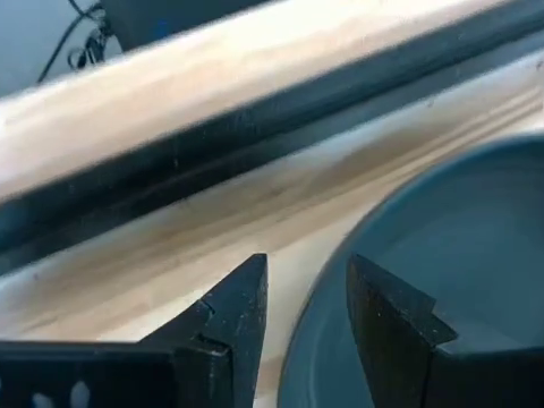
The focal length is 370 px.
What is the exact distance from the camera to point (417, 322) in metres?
0.065

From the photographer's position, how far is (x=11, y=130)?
4.47 inches

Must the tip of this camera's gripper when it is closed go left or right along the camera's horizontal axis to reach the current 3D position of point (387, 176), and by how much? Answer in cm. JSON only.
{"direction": "right", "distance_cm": 3.4}

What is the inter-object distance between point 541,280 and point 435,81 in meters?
0.108

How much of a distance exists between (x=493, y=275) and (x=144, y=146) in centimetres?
15.1

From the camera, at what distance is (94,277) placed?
130mm

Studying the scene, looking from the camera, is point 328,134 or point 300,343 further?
point 300,343

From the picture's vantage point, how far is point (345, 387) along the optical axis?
0.156 m

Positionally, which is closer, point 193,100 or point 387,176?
point 193,100

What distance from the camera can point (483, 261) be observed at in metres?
0.155

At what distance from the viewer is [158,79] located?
4.67 inches

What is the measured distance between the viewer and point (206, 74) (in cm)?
12.0

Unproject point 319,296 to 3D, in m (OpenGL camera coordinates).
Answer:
(0.019, -0.037, -0.147)

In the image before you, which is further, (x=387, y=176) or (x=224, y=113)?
(x=387, y=176)

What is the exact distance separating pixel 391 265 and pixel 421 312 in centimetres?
8.2

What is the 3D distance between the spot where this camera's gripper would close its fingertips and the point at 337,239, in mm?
40

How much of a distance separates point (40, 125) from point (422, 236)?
0.142 meters

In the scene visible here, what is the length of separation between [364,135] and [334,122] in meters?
0.027

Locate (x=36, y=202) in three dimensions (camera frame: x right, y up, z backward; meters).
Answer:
(-0.066, 0.000, -0.103)

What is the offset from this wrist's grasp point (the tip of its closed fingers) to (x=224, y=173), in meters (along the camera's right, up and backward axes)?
(-0.026, 0.029, -0.006)

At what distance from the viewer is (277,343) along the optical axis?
151mm

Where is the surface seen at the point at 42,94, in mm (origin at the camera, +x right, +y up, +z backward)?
(-72, 34, -116)

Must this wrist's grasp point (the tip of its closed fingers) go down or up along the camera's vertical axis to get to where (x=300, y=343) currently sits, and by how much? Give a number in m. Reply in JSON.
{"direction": "down", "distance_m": 0.037}

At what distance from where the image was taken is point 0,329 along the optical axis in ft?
0.414

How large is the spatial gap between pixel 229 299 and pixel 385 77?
0.283ft
